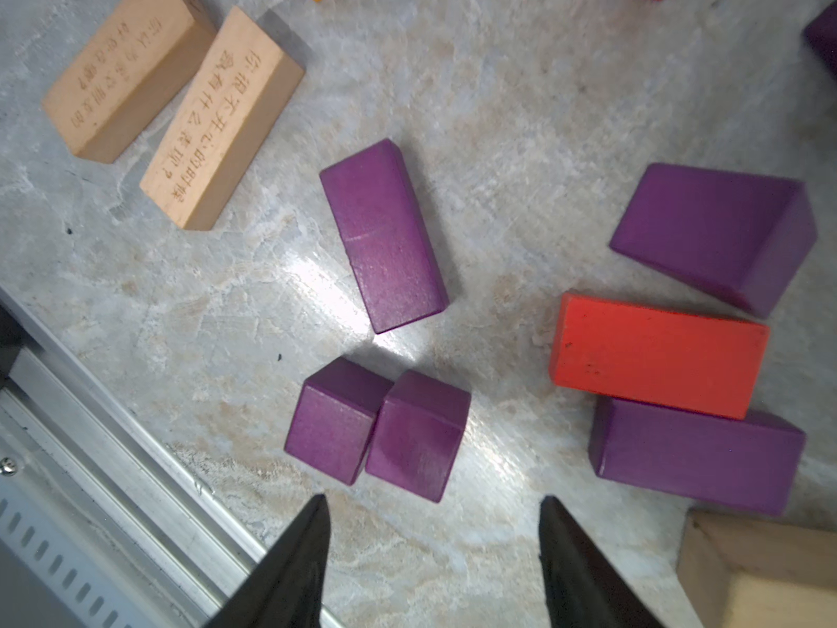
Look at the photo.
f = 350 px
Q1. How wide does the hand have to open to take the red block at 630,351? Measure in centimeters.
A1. 2.9 centimeters

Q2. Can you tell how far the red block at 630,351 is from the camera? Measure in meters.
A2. 0.112 meters

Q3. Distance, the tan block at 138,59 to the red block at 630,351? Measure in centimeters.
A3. 19.6 centimeters

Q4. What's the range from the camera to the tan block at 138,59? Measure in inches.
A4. 5.0 inches

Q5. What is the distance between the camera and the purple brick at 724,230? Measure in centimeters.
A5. 9.9 centimeters

